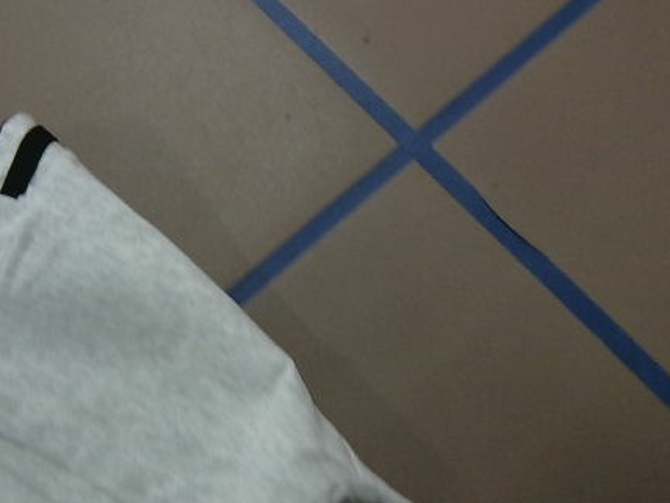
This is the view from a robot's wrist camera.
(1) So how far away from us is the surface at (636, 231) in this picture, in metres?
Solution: About 0.316 metres.
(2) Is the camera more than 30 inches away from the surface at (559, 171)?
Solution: No.
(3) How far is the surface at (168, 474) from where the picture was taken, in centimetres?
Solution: About 27.9 centimetres.
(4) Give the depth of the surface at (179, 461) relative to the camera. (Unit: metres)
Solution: About 0.279 metres.
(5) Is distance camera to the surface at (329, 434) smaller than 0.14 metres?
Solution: No.
